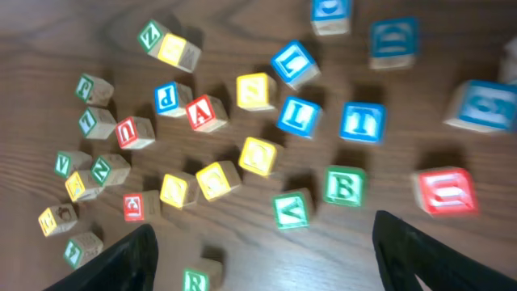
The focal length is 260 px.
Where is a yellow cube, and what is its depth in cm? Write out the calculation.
Pixel: (255, 84)
Edges: (256, 73), (256, 110)
Span in the image = 110 − 73 = 37 px
Actual span ≈ 3.4 cm
Depth = focal length × actual span ÷ span in the image = 260 × 3.4 ÷ 37 = 23.9 cm
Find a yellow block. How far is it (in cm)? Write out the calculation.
Pixel: (174, 43)
Edges: (167, 62), (176, 36)
Span in the image = √((176 − 167)² + (62 − 36)²) = 28 px
Actual span ≈ 3.0 cm
Depth = focal length × actual span ÷ span in the image = 260 × 3.0 ÷ 28 = 27.9 cm
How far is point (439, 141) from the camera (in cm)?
21.6
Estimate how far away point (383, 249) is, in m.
0.090
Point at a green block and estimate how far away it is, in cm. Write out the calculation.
Pixel: (345, 181)
Edges: (326, 184), (364, 188)
Span in the image = √((364 − 326)² + (188 − 184)²) = 38 px
Actual span ≈ 3.0 cm
Depth = focal length × actual span ÷ span in the image = 260 × 3.0 ÷ 38 = 20.5 cm
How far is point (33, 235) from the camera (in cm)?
41.8
